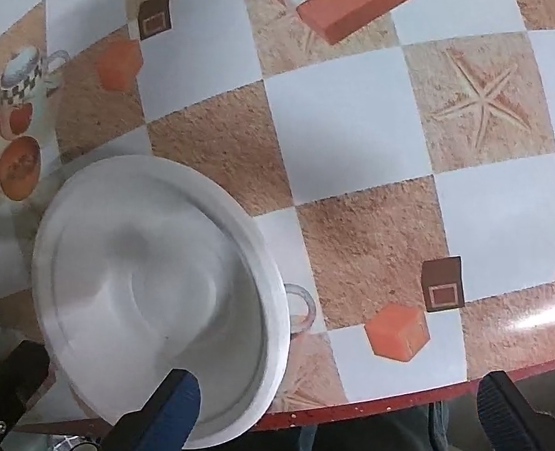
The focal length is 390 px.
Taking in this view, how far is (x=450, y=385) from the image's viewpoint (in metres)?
0.18

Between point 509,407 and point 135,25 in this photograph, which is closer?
point 509,407

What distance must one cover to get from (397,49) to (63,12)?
21.0cm

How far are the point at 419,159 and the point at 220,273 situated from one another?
11.2 centimetres

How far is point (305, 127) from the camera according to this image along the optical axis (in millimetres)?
179

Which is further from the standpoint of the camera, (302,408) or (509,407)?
(302,408)

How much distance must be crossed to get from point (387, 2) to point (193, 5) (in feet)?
0.33

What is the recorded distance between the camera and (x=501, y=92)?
0.506ft

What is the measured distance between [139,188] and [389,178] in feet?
0.37

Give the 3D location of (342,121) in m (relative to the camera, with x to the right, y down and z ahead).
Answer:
(0.029, -0.049, 0.175)

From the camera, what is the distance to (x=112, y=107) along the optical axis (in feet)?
0.65

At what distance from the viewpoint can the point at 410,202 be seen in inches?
6.82

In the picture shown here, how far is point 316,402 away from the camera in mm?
200

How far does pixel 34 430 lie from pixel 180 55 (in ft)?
1.12

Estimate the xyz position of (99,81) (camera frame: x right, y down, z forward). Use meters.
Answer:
(-0.106, -0.086, 0.198)

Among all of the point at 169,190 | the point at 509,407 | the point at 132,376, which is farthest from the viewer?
the point at 132,376

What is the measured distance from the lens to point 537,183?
156 mm

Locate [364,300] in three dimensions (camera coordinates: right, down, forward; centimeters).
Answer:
(4.3, 3.7, 18.5)

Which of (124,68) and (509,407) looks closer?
(509,407)

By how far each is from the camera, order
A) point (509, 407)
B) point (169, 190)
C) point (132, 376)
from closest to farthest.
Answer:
point (509, 407) → point (169, 190) → point (132, 376)

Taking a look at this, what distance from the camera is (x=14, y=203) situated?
9.00 inches

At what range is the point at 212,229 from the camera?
18.7 centimetres
